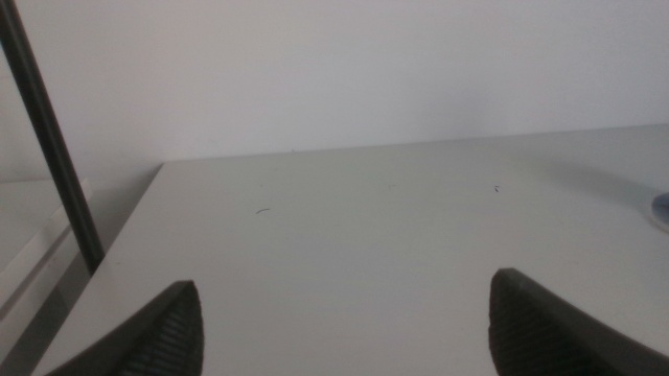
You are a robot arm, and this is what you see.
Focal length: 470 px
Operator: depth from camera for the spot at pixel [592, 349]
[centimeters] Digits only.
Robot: 8
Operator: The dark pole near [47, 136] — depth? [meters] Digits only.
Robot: 0.40
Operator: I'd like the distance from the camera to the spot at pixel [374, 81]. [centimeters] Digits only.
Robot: 61
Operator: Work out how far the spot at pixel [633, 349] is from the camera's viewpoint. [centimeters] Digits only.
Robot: 8
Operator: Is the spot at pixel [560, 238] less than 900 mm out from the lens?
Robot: Yep.
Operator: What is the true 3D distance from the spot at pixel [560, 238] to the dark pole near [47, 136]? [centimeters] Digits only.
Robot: 46
